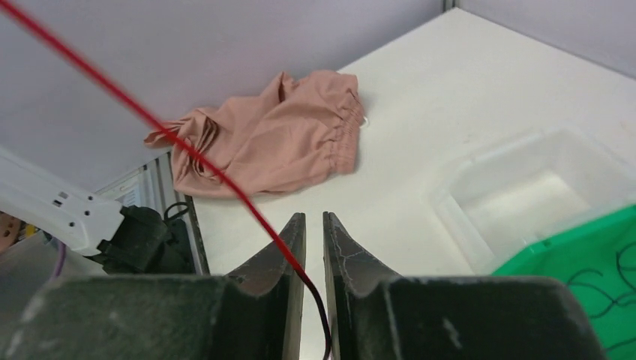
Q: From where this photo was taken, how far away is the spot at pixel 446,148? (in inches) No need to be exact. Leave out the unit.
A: 20
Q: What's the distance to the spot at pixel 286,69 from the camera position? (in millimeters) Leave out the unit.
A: 711
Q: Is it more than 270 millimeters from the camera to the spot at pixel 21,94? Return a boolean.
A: true
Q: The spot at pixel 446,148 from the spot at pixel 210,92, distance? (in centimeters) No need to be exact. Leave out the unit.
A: 48
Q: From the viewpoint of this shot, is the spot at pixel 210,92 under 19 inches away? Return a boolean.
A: false
